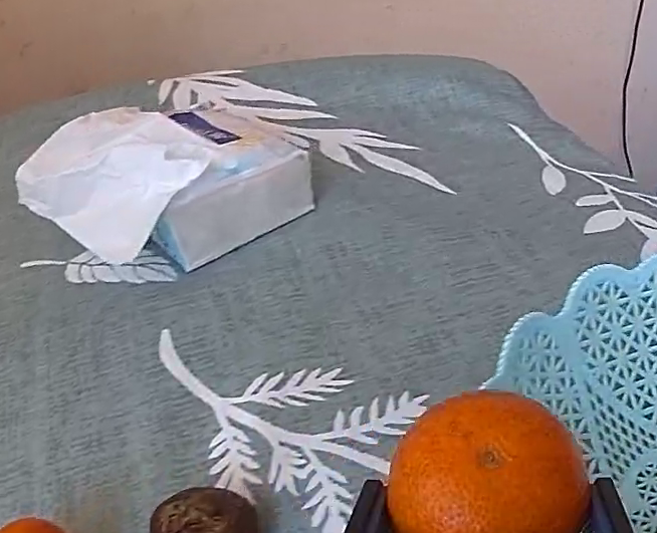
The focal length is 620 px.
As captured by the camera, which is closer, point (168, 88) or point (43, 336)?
point (43, 336)

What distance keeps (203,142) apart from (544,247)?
20.0 cm

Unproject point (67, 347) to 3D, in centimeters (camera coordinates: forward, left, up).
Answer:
(29.1, 13.3, -3.6)

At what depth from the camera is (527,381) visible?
0.208 m

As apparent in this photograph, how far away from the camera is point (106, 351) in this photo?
287mm

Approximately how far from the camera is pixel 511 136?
17.59 inches

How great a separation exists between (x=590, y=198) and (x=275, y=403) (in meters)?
0.246

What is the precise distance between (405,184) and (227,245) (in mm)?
124

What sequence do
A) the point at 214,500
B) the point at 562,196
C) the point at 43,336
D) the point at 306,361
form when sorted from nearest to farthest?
the point at 214,500 → the point at 306,361 → the point at 43,336 → the point at 562,196

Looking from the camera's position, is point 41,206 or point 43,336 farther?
point 41,206

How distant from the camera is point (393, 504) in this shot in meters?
0.103

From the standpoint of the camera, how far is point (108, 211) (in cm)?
31.9

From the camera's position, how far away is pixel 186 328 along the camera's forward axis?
11.65 inches

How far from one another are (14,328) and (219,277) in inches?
4.67

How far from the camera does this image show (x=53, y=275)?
338 millimetres

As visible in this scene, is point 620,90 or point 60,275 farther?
point 620,90

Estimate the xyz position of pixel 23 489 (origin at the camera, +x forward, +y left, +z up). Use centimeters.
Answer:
(22.9, 13.5, -8.7)

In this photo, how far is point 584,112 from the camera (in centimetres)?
130.1

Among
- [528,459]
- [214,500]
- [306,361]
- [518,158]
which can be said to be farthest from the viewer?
[518,158]

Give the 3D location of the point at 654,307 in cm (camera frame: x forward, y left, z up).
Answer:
(23.0, -13.4, -1.5)

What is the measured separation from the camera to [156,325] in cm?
29.8

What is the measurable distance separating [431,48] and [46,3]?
28.19 inches

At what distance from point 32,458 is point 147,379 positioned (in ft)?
0.213
